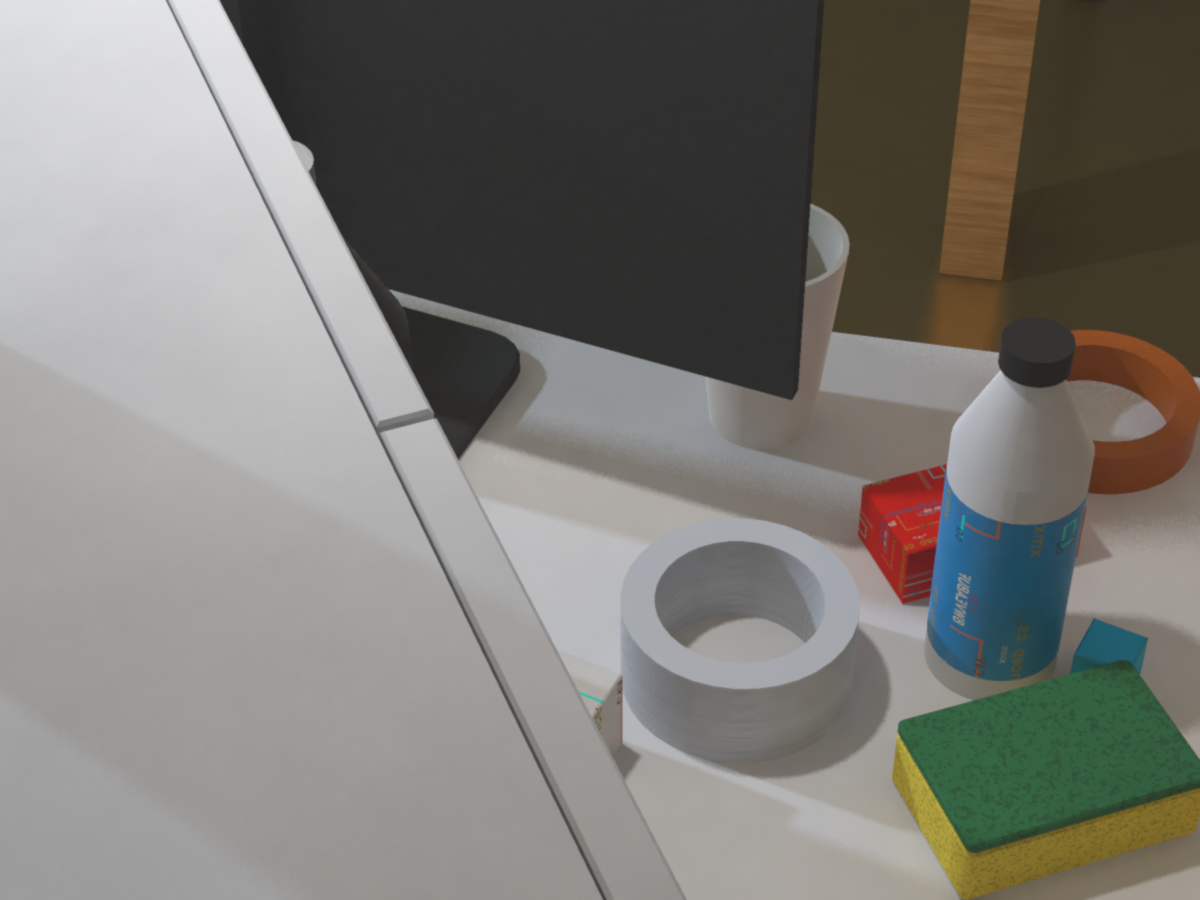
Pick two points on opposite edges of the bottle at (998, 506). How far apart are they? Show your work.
Actual size ~ 5.9 cm
Endpoints: (943, 497), (1081, 521)
Size in pixels = sqrt((1081 - 943)**2 + (521 - 497)**2) = 140 px
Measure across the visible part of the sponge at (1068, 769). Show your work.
Actual size ~ 11.9 cm
Endpoints: (913, 816), (1183, 736)
Size in pixels = sqrt((1183 - 913)**2 + (816 - 736)**2) = 282 px
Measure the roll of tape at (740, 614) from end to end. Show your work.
Actual size ~ 11.6 cm
Endpoints: (740, 518), (740, 762)
Size in pixels = 762 - 518 = 244 px
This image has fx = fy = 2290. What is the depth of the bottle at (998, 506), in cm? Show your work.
Depth = focal length * actual size / size in pixels = 2290 * 5.9 / 140 = 96.5 cm
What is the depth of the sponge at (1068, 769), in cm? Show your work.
Depth = focal length * actual size / size in pixels = 2290 * 11.9 / 282 = 96.6 cm
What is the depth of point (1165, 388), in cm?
117.5
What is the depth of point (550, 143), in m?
1.011
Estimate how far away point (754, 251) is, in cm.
100.2
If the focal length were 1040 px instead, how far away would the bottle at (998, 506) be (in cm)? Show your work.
Depth = focal length * actual size / size in pixels = 1040 * 5.9 / 140 = 43.8 cm
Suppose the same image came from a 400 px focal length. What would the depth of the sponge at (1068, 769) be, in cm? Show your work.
Depth = focal length * actual size / size in pixels = 400 * 11.9 / 282 = 16.9 cm
